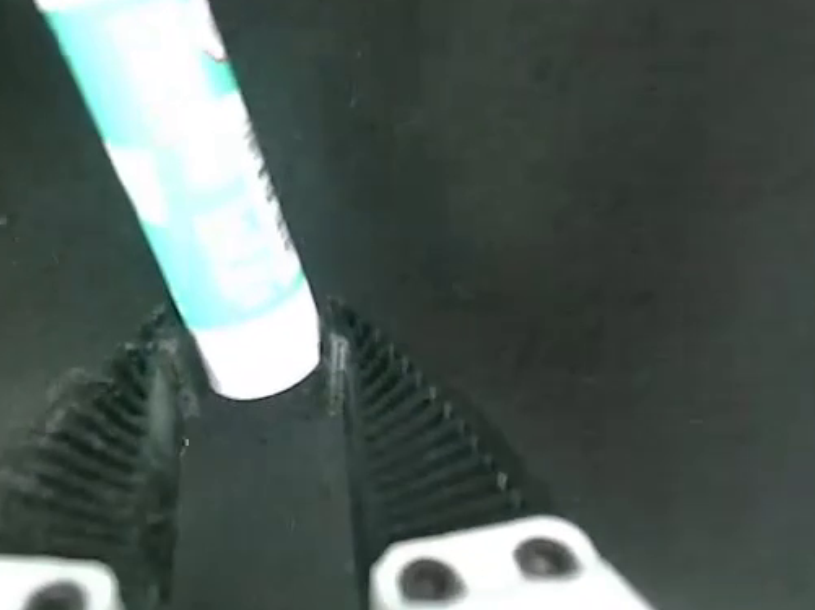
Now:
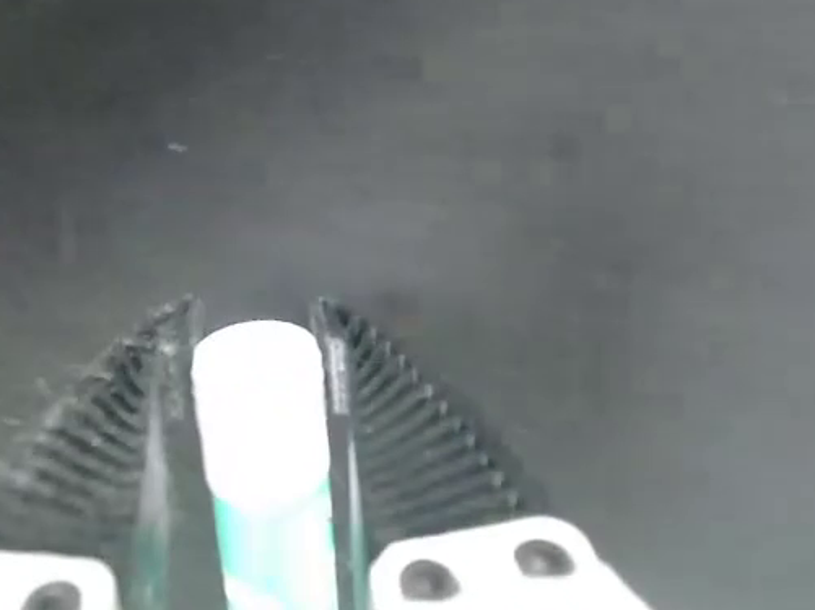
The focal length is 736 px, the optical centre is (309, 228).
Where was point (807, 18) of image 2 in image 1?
out of view
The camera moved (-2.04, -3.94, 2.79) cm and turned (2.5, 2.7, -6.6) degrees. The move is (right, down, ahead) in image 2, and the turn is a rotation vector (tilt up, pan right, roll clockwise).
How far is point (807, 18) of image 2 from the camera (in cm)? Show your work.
Same point in image 1: out of view, so can't triangulate
Depth by eye: about 16.1 cm
